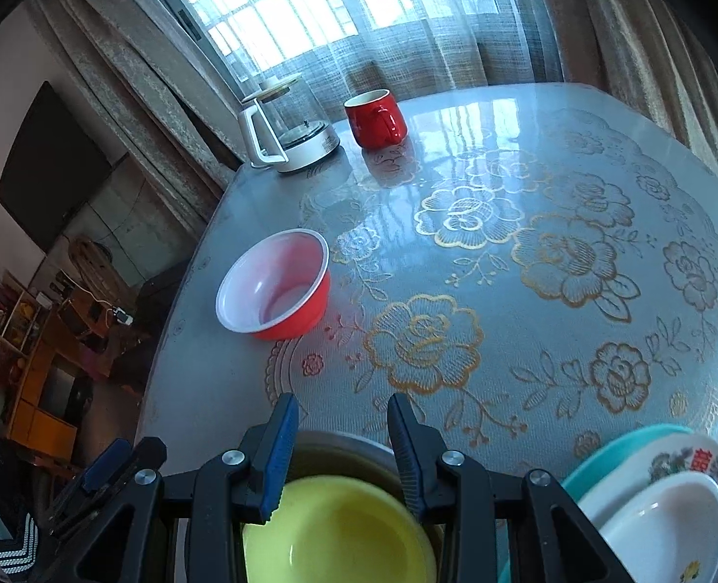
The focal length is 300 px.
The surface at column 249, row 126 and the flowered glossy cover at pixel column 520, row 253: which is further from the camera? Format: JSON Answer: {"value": "surface at column 249, row 126"}
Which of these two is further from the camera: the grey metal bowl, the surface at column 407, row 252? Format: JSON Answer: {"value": "surface at column 407, row 252"}
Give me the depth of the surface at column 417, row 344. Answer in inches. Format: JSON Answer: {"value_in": 8.8}
